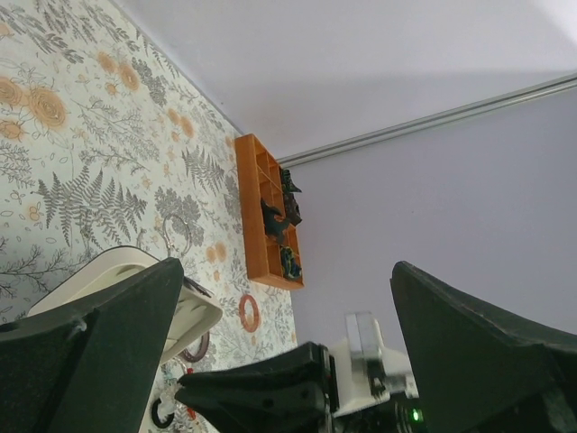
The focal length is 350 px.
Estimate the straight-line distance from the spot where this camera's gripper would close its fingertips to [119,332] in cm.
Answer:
7.0

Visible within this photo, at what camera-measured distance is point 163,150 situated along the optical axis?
55.8 cm

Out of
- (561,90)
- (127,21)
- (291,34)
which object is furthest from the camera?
(561,90)

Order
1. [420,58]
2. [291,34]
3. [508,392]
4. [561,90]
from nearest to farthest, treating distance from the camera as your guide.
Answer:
[508,392]
[291,34]
[420,58]
[561,90]

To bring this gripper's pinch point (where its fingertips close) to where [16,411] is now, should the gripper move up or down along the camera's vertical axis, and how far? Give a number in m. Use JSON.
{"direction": "down", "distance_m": 0.017}

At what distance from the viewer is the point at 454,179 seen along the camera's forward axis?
38.78 inches

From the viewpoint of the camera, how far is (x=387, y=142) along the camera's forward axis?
3.525ft

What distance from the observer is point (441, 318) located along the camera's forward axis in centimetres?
10.0

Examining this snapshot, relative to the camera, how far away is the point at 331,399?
282 millimetres

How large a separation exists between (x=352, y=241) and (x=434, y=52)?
528 mm

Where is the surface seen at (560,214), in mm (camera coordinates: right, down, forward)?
(683, -18, 877)

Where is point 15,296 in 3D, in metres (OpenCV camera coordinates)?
(-0.235, 0.064, 0.297)

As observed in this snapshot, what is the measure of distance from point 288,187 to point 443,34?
1.687 feet

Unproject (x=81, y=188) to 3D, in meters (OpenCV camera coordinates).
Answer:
(-0.233, -0.037, 0.388)

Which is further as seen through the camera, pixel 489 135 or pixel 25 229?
pixel 489 135

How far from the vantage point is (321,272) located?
1.044m

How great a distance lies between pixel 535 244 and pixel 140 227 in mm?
924

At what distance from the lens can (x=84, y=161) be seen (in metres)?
0.399

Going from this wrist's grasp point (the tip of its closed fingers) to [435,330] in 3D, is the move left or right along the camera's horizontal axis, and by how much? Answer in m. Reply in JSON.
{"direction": "right", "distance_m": 0.047}

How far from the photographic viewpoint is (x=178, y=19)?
59.3 cm

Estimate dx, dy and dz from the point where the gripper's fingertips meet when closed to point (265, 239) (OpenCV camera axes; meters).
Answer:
(-0.053, 0.022, 0.644)

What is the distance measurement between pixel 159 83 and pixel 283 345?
2.073 ft

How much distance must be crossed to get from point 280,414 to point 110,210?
30.4 cm

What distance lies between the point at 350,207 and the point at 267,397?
828 millimetres

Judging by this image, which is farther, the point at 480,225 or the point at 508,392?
the point at 480,225

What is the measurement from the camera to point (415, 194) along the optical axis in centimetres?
101.2

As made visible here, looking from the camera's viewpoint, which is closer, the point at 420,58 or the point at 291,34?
the point at 291,34
